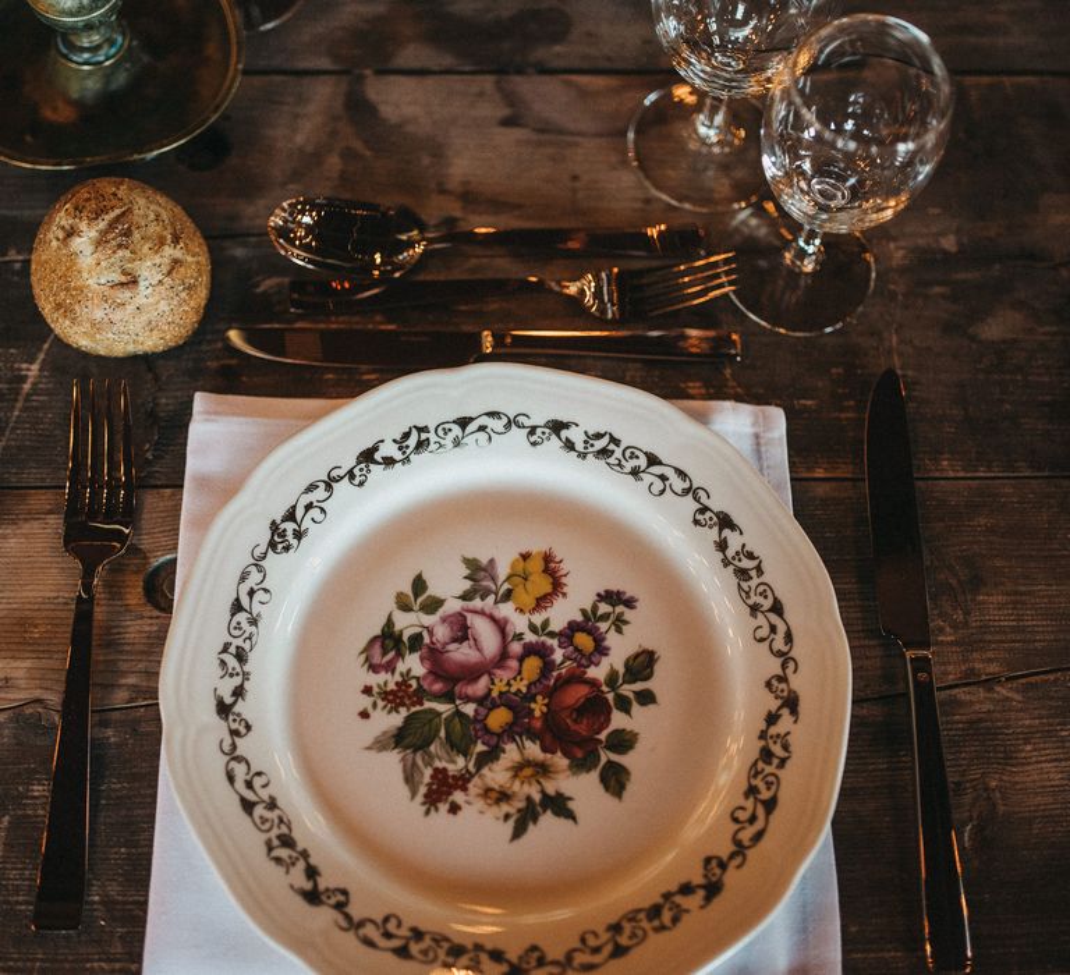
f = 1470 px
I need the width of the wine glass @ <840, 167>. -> 2.5 in
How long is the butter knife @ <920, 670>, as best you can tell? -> 8.9 in
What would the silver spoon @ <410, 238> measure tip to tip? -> 7.1 in
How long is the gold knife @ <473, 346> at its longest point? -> 8.1 in
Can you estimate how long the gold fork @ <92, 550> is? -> 8.1 in
